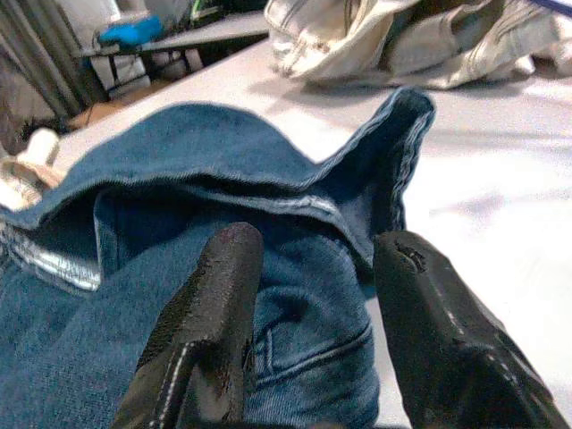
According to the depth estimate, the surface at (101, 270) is 155 mm from the camera.
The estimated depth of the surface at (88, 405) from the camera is 96 mm.
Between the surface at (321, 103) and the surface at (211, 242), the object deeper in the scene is the surface at (321, 103).
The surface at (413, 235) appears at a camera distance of 90 mm.
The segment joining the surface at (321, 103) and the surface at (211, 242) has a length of 353 mm.
